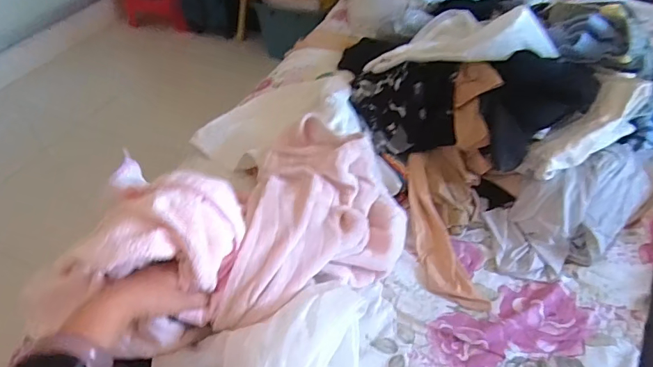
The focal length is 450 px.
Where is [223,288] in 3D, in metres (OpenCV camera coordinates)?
(-0.123, 0.125, 0.533)

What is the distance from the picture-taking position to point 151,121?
7.291 feet

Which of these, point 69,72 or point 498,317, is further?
point 69,72

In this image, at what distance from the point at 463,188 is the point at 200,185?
0.42m

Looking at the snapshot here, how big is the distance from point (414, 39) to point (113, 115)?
165.4 centimetres

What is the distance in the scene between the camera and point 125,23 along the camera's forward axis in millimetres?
2099

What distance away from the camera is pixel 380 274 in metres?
0.65

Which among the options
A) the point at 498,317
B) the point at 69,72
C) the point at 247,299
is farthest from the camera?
the point at 69,72

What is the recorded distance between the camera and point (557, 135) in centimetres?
71.1

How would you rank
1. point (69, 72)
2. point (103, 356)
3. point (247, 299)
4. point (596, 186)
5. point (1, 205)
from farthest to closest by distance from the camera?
1. point (69, 72)
2. point (1, 205)
3. point (596, 186)
4. point (247, 299)
5. point (103, 356)

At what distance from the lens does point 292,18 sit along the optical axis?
74.02 inches

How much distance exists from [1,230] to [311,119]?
166.8 centimetres

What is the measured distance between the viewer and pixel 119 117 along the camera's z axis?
7.061 feet

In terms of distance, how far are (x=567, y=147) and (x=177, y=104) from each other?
1960mm

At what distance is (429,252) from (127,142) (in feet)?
6.20

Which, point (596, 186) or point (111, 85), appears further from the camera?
point (111, 85)

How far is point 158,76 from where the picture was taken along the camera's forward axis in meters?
2.19

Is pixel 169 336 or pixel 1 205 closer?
pixel 169 336

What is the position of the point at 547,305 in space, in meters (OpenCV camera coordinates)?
(0.309, 0.171, 0.624)

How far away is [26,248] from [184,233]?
1759mm

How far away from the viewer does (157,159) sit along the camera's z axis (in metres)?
2.25

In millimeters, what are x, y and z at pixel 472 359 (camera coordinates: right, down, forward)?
(186, 225, 568)

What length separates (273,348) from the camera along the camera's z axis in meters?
0.47
